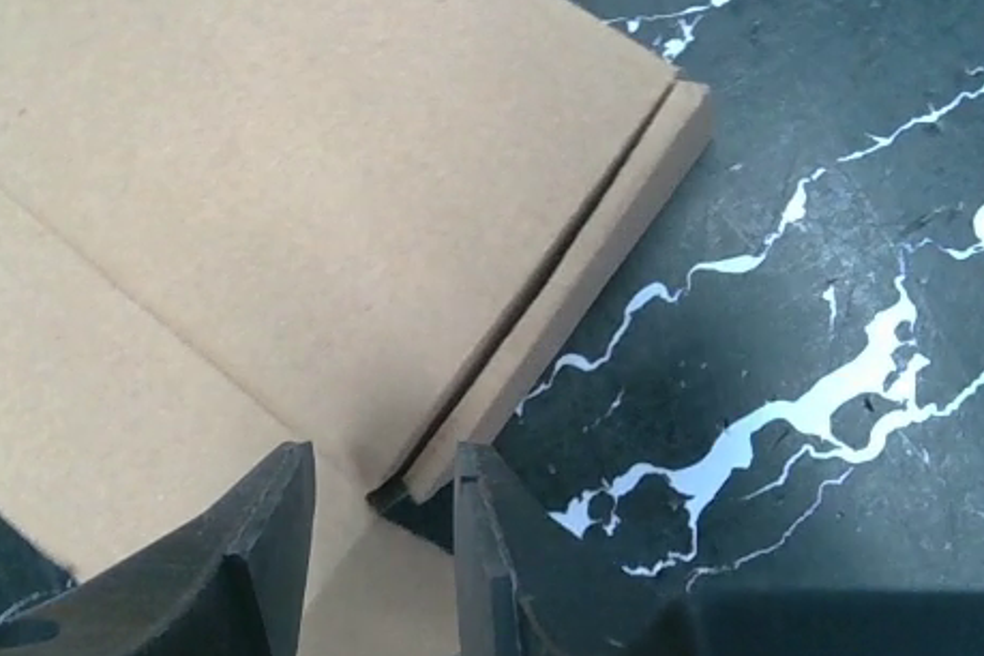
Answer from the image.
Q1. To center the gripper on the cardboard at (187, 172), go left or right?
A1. That's left.

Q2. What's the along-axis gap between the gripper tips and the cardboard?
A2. About 60 mm.

